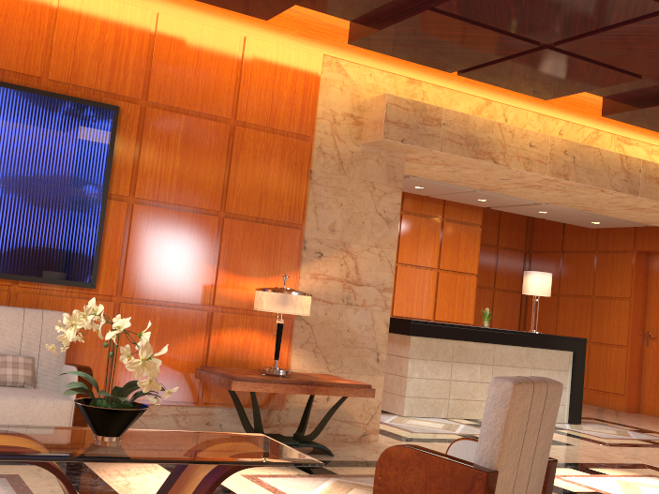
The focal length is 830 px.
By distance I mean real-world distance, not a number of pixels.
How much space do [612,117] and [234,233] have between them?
3.83m

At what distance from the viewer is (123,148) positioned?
6570mm

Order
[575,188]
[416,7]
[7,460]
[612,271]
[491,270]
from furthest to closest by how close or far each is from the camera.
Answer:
[491,270]
[612,271]
[575,188]
[416,7]
[7,460]

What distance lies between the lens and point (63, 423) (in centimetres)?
560

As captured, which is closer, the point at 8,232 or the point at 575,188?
the point at 8,232

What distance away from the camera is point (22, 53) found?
6175mm

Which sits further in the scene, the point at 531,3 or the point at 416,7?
the point at 416,7

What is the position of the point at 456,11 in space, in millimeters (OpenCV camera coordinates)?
(874, -1614, 5680)

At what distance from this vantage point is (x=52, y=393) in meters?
5.72

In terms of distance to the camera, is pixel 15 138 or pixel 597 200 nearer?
pixel 15 138

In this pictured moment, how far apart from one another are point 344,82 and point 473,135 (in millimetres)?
1367

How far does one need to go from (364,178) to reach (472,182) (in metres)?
1.97

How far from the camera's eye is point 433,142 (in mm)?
7771

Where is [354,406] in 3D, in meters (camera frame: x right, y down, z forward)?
(0.23, 1.46, 7.72)

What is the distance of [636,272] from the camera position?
14.1 metres

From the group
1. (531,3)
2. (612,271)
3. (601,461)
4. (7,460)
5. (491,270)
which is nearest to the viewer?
(7,460)

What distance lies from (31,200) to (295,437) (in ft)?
9.21

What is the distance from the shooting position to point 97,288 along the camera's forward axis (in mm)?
6461

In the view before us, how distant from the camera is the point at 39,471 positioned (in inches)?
200

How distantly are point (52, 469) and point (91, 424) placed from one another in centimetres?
35

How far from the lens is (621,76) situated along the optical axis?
6758 mm

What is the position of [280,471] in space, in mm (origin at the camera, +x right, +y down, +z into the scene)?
(-346, 1582, 5907)

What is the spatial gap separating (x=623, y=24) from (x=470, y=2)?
1080 mm
